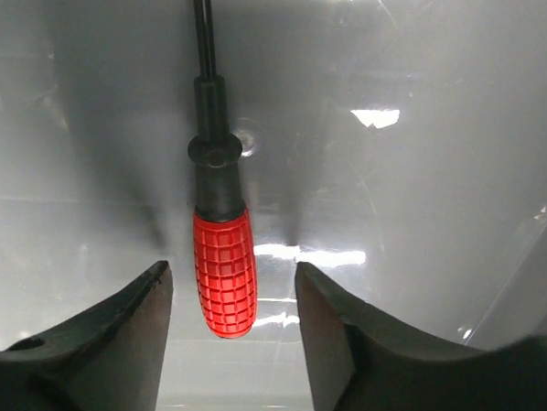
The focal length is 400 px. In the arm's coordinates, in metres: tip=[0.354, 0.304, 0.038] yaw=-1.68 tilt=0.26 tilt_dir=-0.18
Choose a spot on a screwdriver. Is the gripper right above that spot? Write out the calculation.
Screwdriver: at (225, 274)
Going straight down, the gripper lands at: (235, 270)
Offset right in the image ~ -0.004 m
Offset up in the image ~ 0.006 m
Image right, in the arm's axes = (cos(yaw), sin(yaw)) = (cos(-1.68), sin(-1.68)) = (-0.109, -0.994)
Image up, in the arm's axes = (-sin(yaw), cos(yaw)) = (0.994, -0.109)
Move = offset right * image right + offset up * image up = -0.004 * (-0.109, -0.994) + 0.006 * (0.994, -0.109) = (0.006, 0.003) m
New position = tip + move = (0.354, 0.304) + (0.006, 0.003) = (0.360, 0.307) m
Length of the move = sqrt(0.006**2 + 0.003**2) = 0.007 m
Lined up (within 0.02 m)? 0.007 < 0.02, so yes
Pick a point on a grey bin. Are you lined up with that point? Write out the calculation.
Grey bin: at (33, 182)
Going straight down, the gripper lands at: (235, 270)
Offset right in the image ~ -0.072 m
Offset up in the image ~ 0.031 m
Image right, in the arm's axes = (cos(yaw), sin(yaw)) = (cos(-1.68), sin(-1.68)) = (-0.109, -0.994)
Image up, in the arm's axes = (-sin(yaw), cos(yaw)) = (0.994, -0.109)
Move = offset right * image right + offset up * image up = -0.072 * (-0.109, -0.994) + 0.031 * (0.994, -0.109) = (0.039, 0.068) m
New position = tip + move = (0.354, 0.304) + (0.039, 0.068) = (0.393, 0.372) m
Length of the move = sqrt(0.039**2 + 0.068**2) = 0.078 m
Lined up (within 0.02 m)? 0.078 >= 0.02, so no
